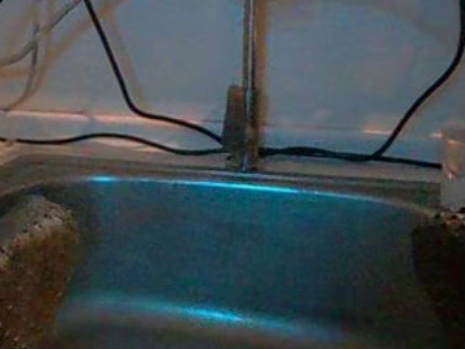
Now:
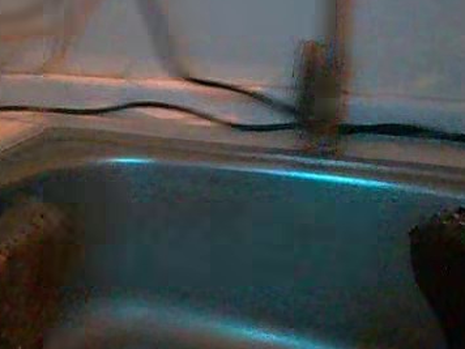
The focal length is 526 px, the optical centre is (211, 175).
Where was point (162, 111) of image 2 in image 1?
[117, 141]
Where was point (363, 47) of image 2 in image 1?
[275, 89]
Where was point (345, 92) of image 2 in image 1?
[261, 123]
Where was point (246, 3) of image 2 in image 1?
[185, 55]
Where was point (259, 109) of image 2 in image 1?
[196, 138]
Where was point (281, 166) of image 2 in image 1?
[218, 179]
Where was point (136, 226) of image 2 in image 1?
[103, 232]
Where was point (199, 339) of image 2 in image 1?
[156, 321]
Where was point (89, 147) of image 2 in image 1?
[62, 169]
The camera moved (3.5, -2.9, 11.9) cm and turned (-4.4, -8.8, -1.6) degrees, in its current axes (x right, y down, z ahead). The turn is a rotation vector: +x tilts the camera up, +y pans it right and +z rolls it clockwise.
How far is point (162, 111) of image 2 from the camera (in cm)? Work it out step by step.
Match in image 1: (117, 141)
Lens distortion: small
Corrected for the turn = (117, 141) rotated by (4.4, 8.8, 1.6) degrees = (200, 99)
Shift in x = 200 - 162 = 38 px
Pixels from centre = 200 - 211 = -11 px
Depth = (focal length × move right - pixels from centre × move ahead) / shift = (526 × 3.5 - (-11) × 11.9) / 38 = (1841 - (-130.9)) / 38 = 1971.9 / 38 = 51.9 cm
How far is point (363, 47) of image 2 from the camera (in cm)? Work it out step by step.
Match in image 1: (275, 89)
Lens distortion: small
Corrected for the turn = (275, 89) rotated by (4.4, 8.8, 1.6) degrees = (364, 46)
Shift in x = 364 - 363 = 1 px, too small to triangulate
Estimated depth ≈ 44.8 cm
